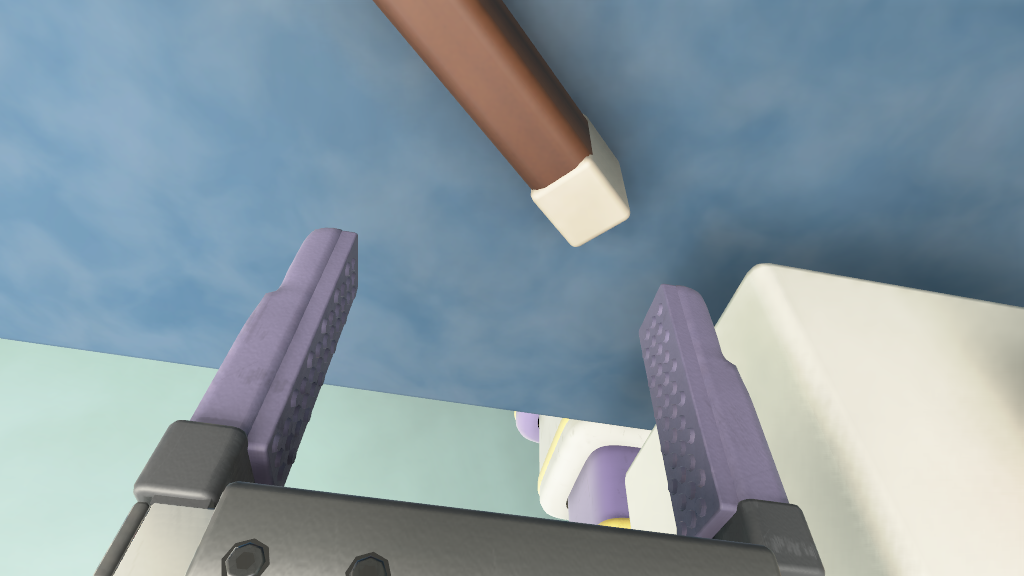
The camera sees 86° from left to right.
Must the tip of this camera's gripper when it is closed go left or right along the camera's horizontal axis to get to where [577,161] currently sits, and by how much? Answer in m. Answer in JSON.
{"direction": "right", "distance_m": 0.023}

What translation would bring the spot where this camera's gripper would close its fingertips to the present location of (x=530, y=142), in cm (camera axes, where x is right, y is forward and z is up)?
(0.7, 5.4, 4.8)

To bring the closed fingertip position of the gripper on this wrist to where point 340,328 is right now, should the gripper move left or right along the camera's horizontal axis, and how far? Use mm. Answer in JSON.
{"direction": "left", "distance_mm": 35}

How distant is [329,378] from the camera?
33.2 centimetres

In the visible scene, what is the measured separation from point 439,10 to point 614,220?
91 millimetres

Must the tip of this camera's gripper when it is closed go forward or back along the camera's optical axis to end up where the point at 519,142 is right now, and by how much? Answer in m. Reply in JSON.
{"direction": "forward", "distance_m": 0.054}

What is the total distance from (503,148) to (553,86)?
29 mm

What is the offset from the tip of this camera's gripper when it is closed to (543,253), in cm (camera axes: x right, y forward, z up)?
(1.6, 13.5, 1.6)

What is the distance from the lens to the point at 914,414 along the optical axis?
140mm

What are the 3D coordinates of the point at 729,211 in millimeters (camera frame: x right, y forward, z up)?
(97, 246, 34)

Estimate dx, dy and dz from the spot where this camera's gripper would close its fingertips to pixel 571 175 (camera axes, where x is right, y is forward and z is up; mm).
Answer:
(22, 60, 38)

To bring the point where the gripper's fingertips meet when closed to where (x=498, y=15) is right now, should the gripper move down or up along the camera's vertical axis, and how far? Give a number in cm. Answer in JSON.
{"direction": "up", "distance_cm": 8.4}

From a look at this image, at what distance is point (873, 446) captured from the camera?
129 mm

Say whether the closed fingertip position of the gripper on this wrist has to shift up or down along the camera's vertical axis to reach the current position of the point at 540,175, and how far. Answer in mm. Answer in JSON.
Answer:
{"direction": "up", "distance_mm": 38}

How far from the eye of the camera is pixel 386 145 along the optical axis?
23.1 centimetres

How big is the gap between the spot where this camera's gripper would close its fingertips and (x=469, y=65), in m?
0.078

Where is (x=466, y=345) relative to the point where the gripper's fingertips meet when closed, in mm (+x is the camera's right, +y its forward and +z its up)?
(-24, 179, -33)

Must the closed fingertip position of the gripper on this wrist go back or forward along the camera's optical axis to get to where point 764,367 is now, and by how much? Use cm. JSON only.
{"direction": "forward", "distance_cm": 3.4}

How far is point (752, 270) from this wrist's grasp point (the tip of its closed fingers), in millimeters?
95
